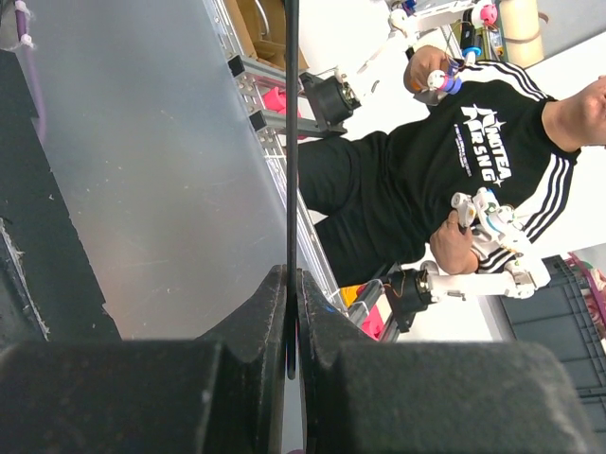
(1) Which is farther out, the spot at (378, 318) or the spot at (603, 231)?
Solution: spot at (603, 231)
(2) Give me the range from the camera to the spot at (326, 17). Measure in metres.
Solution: 1.88
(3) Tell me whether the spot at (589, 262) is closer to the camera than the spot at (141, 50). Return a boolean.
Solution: False
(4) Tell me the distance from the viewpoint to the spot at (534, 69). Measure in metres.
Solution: 1.79
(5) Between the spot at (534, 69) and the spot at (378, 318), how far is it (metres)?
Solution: 1.67
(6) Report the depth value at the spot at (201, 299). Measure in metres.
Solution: 0.43
